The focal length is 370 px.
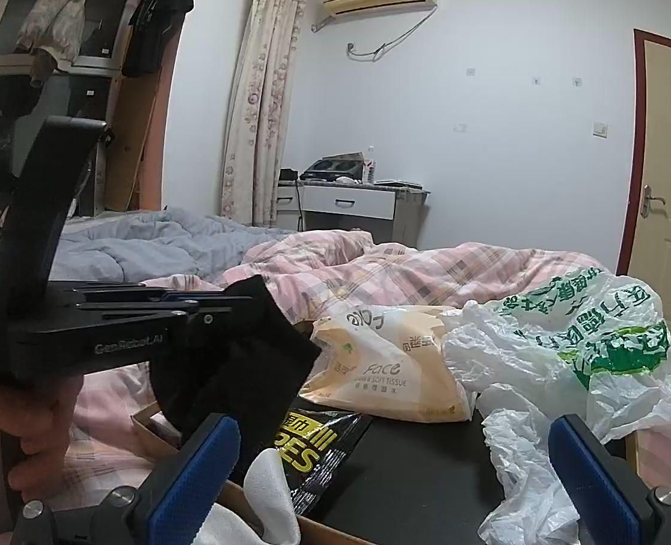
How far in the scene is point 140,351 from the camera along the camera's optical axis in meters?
0.135

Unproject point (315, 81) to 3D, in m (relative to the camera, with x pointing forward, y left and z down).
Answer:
(2.493, 0.187, -1.415)

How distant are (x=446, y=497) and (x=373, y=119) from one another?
2.464m

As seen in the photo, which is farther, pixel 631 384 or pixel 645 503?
pixel 631 384

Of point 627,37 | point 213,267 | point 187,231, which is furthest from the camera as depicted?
point 627,37

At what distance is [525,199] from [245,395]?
216.6cm

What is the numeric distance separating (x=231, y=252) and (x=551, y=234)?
185.3cm

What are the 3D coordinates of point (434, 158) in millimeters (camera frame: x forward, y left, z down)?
(2187, -594, -725)

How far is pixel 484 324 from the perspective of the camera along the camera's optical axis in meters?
0.212

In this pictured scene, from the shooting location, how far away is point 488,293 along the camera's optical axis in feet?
1.878

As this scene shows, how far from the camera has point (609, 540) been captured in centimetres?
5.0

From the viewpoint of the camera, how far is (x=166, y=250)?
0.654 metres

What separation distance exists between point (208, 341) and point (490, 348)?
0.510 feet

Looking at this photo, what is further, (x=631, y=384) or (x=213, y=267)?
(x=213, y=267)

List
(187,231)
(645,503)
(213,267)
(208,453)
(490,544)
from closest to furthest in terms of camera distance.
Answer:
(645,503)
(208,453)
(490,544)
(213,267)
(187,231)

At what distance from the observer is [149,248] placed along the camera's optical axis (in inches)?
24.79

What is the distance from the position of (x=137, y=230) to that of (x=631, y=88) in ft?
8.152

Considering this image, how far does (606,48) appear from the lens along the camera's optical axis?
57.76 inches

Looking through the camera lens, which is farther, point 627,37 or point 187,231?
point 627,37

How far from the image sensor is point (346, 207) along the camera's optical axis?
208.2 cm

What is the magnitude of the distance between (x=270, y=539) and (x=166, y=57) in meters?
2.101

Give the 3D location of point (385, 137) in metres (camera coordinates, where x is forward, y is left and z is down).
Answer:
(2.324, -0.301, -0.893)

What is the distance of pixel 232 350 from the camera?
0.184 meters
